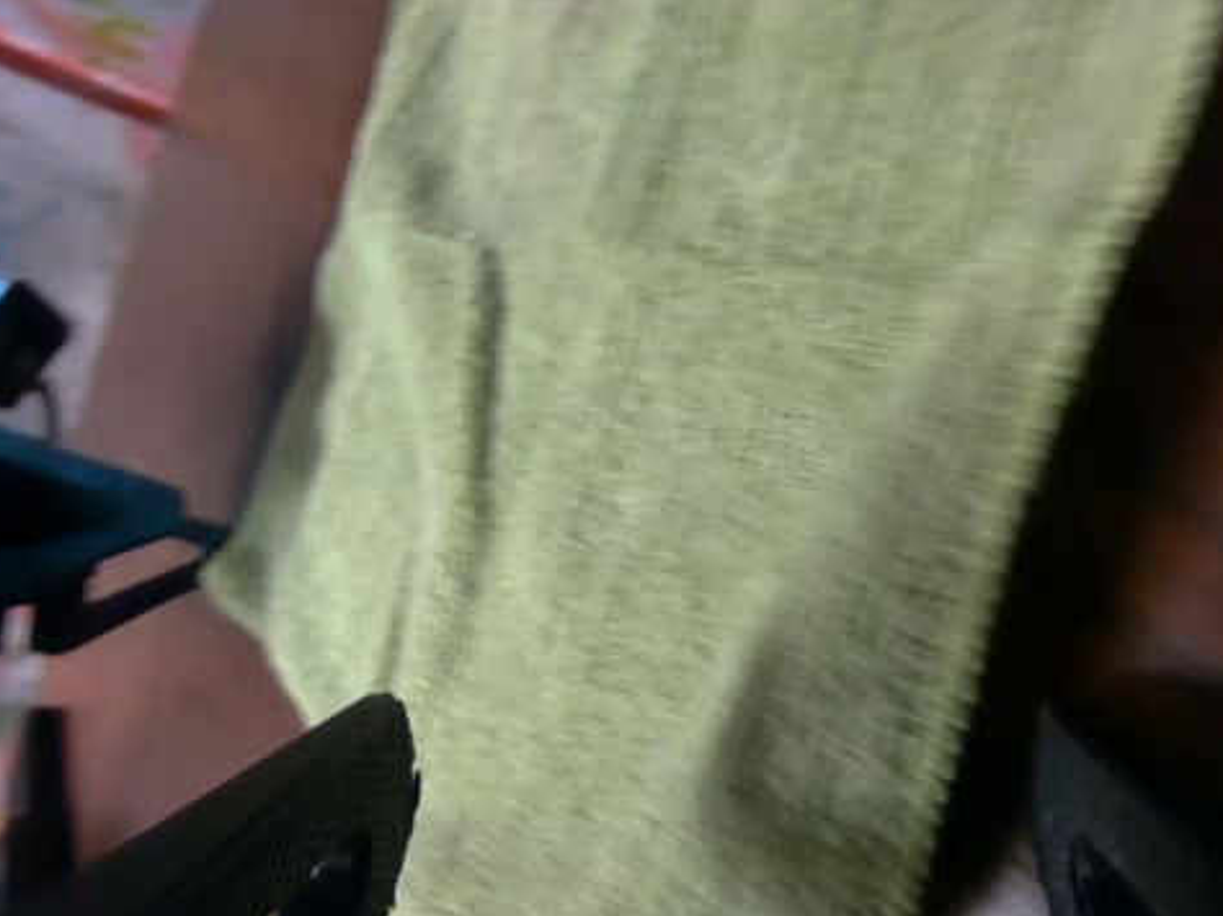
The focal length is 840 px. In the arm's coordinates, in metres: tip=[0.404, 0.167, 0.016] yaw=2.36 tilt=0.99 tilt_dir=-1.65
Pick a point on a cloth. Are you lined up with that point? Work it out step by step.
Cloth: at (736, 223)
Where the gripper would land, going straight down: (795, 756)
Gap right in the picture ≈ -0.023 m
Gap up in the picture ≈ 0.090 m
Picture right, in the arm's axes = (cos(yaw), sin(yaw)) = (cos(2.36), sin(2.36)) = (-0.710, 0.704)
Picture up, in the arm's axes = (-sin(yaw), cos(yaw)) = (-0.704, -0.710)
Move = gap right × picture right + gap up × picture up = -0.023 × (-0.710, 0.704) + 0.090 × (-0.704, -0.710) = (-0.047, -0.080) m
New position = tip + move = (0.404, 0.167) + (-0.047, -0.080) = (0.357, 0.087) m
Length of the move = √((-0.047)² + (-0.080)²) = 0.093 m
Lined up (within 0.02 m)? 0.093 ≥ 0.02, so no
